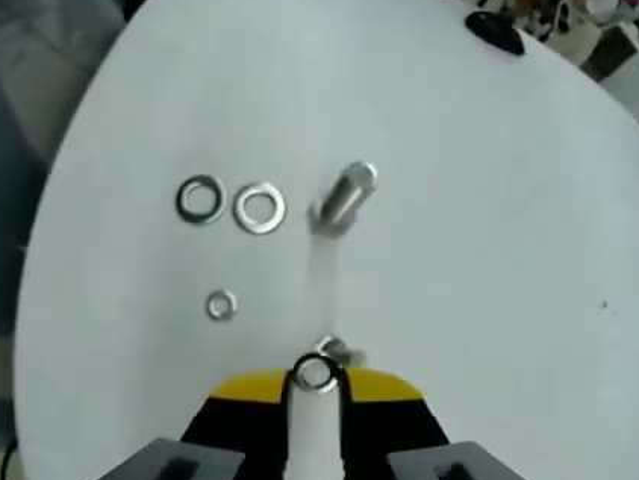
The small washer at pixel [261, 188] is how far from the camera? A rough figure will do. 22 cm
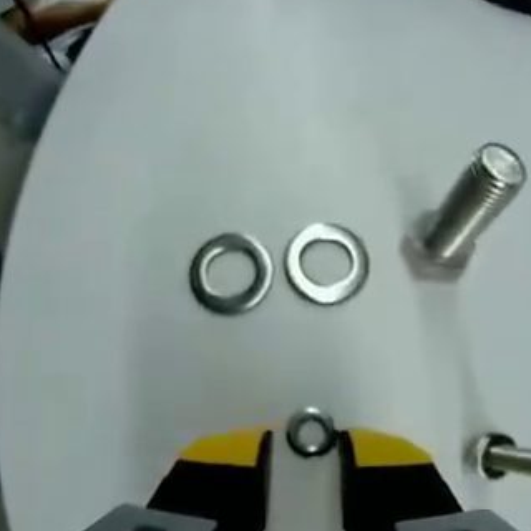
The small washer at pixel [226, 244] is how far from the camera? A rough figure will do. 15 cm
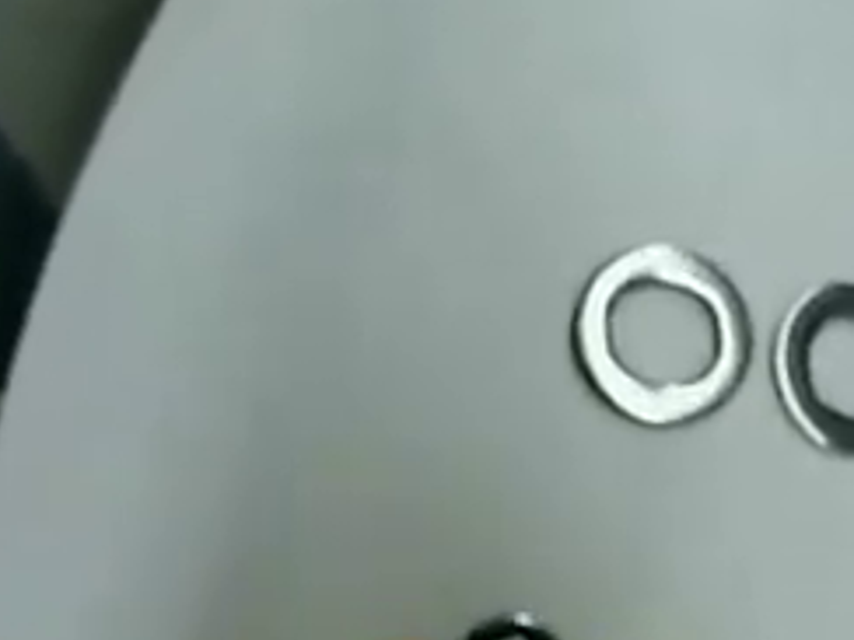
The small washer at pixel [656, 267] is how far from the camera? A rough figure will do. 14 cm
